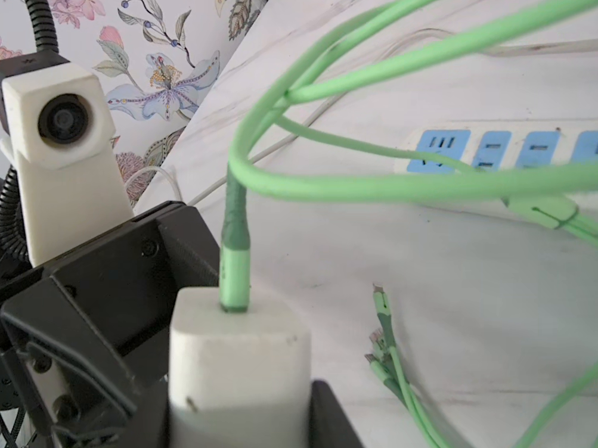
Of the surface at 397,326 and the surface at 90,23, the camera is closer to the surface at 397,326.
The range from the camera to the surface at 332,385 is 283mm.
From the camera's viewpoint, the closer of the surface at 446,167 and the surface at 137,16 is the surface at 446,167.
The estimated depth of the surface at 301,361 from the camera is 79mm.
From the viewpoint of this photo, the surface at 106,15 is 600mm away.
